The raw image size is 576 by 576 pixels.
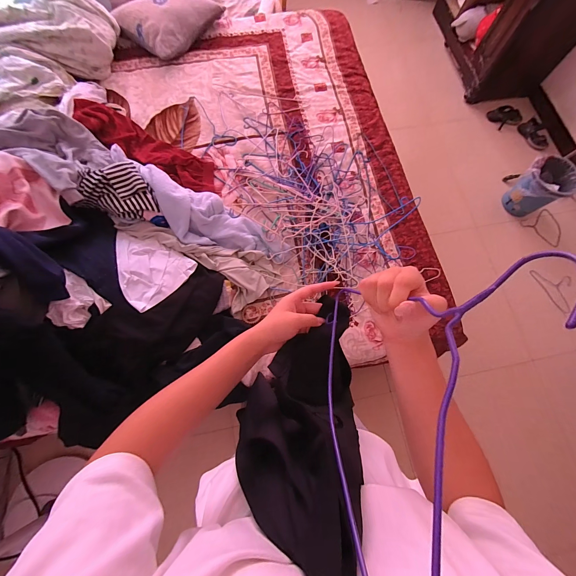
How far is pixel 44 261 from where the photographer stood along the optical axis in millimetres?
745

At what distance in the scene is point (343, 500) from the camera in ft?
0.775

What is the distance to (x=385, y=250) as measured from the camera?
41.82 inches

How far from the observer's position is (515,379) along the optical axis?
1.439 metres

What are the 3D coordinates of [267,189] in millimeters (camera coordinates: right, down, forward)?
(-84, -397, 1108)

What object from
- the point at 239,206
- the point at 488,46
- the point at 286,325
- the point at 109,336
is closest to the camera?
the point at 286,325

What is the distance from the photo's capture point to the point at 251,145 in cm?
118.2

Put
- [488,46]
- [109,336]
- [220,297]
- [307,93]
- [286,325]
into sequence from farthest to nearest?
[488,46] > [307,93] > [220,297] > [109,336] > [286,325]

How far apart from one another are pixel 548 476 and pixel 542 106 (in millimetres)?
2351

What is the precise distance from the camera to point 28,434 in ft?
2.747

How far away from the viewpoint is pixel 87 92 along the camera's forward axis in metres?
1.128

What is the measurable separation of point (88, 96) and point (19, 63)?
22.6 centimetres

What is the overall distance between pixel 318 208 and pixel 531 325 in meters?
1.394

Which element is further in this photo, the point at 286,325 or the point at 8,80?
the point at 8,80

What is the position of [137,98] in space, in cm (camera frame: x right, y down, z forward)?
(-67.2, -84.4, 122.5)

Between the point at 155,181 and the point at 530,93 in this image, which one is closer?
the point at 155,181

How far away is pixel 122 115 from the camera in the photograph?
111.1 cm

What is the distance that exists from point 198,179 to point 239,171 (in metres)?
0.172

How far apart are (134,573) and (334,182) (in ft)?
3.835

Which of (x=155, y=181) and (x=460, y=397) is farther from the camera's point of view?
(x=460, y=397)

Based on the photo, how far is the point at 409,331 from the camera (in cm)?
33.1

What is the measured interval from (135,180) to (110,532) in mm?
954

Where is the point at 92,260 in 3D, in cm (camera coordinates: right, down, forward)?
(-59.8, -8.5, 84.1)
